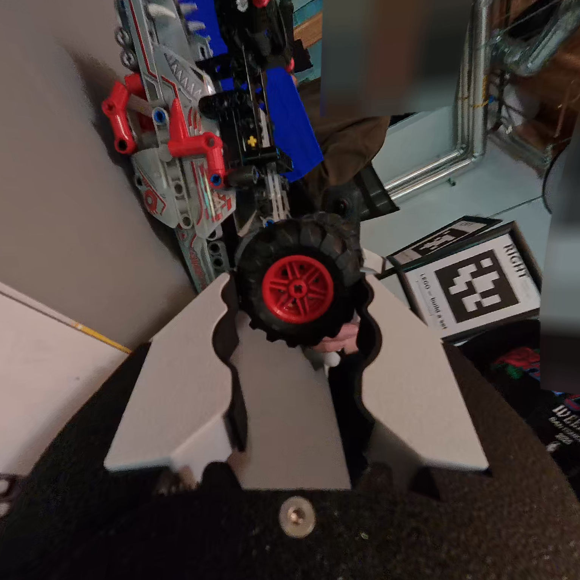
[INFO] the pale table at 15,142 vs the surface at 295,422 farther: the surface at 295,422
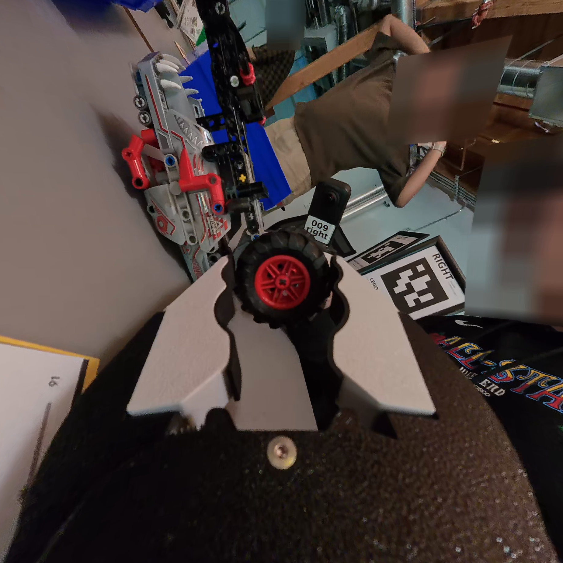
[INFO] the surface at 458,193 vs the red hub at 282,281 farther: the surface at 458,193
